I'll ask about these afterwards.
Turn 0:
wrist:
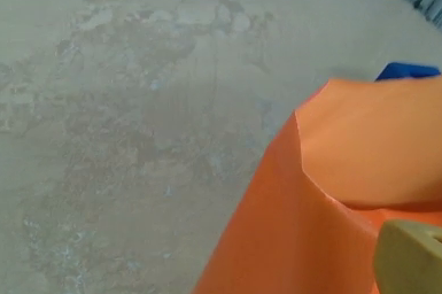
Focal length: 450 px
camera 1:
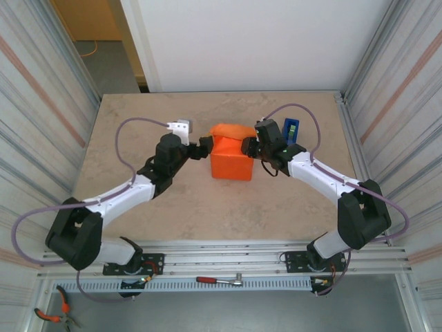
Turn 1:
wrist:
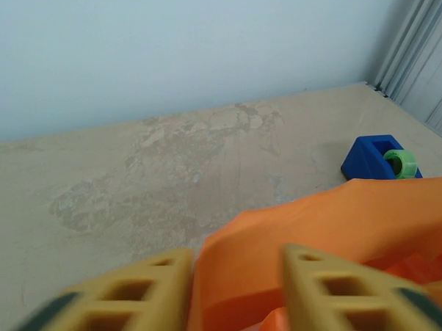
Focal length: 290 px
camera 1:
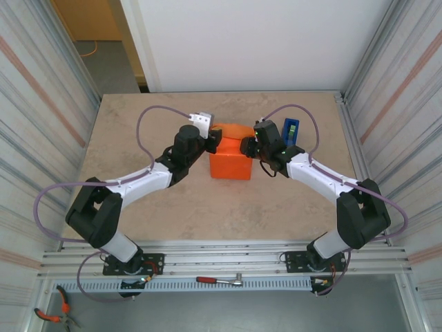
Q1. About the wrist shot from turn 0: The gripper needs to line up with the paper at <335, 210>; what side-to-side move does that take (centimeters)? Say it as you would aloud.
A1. Four centimetres right.

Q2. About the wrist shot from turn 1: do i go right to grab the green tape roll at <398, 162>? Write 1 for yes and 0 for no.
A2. 1

